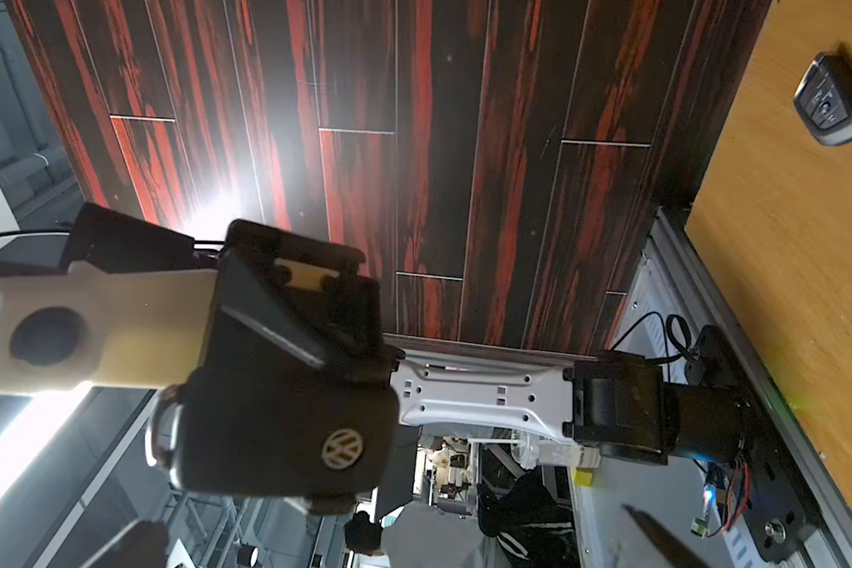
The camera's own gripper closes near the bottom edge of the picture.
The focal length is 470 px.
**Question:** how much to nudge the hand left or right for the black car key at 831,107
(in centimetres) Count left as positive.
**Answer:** -32.4

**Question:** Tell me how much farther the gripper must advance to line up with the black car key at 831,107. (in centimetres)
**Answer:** 29.5

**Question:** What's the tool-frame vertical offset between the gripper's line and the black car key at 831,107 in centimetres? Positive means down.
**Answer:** -3.5

